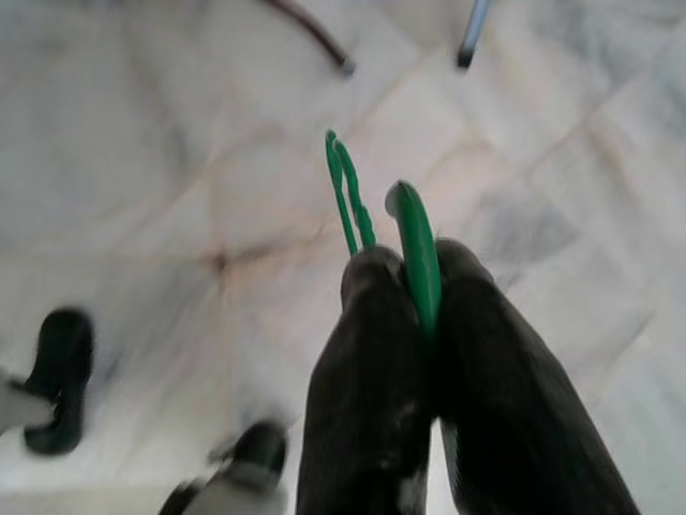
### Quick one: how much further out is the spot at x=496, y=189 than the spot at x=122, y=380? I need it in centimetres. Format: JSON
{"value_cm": 13.5}

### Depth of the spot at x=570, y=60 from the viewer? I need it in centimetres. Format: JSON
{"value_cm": 83.7}

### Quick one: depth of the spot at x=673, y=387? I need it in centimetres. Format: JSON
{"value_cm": 70.3}

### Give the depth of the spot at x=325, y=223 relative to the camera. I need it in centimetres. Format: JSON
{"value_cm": 68.3}

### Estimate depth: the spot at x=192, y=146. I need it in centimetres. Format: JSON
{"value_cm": 71.0}

